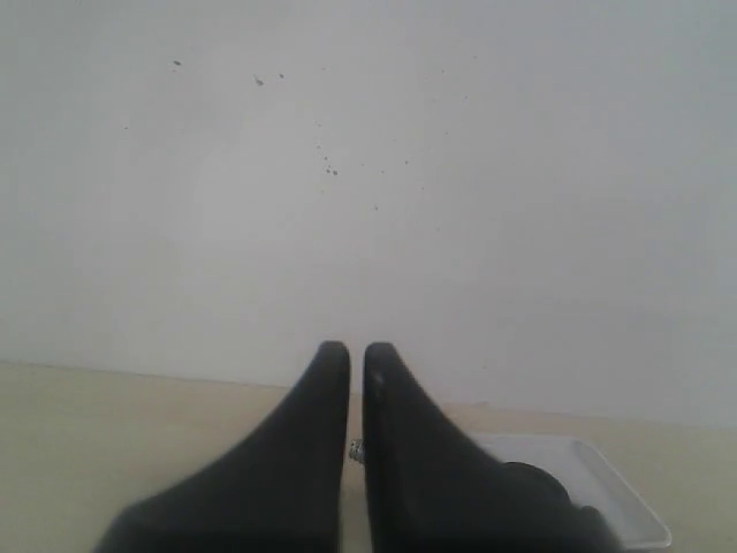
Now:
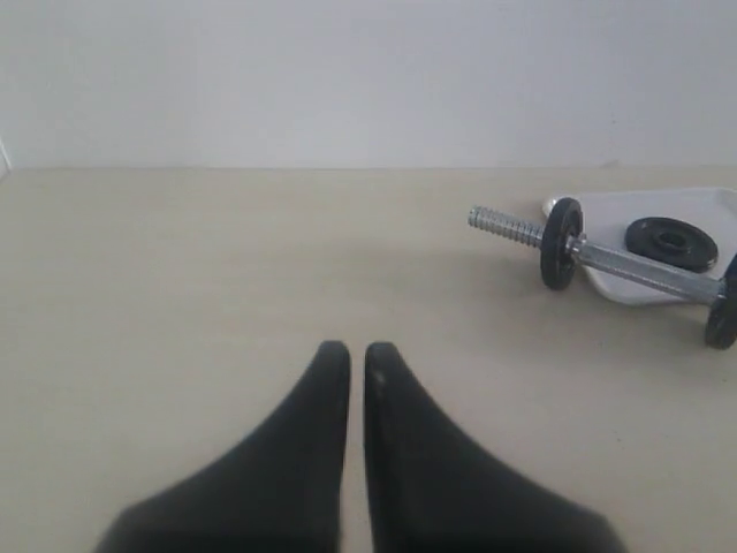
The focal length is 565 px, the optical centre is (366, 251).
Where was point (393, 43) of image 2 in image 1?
[297, 277]
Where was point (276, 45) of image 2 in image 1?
[190, 265]
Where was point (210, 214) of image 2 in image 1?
[85, 422]
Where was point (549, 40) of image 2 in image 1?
[429, 293]
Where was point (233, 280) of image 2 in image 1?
[94, 501]
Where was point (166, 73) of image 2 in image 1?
[75, 276]
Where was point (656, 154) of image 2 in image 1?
[519, 399]
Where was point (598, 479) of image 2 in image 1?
out of view
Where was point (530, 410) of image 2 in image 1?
out of view
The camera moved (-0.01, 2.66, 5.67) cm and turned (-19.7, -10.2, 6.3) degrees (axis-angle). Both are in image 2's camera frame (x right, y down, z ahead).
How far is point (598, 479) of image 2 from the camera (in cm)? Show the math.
Same point in image 1: out of view, so can't triangulate
Estimated depth ≈ 41.3 cm
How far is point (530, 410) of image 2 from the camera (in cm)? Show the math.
Same point in image 1: out of view, so can't triangulate
Estimated depth ≈ 46.1 cm
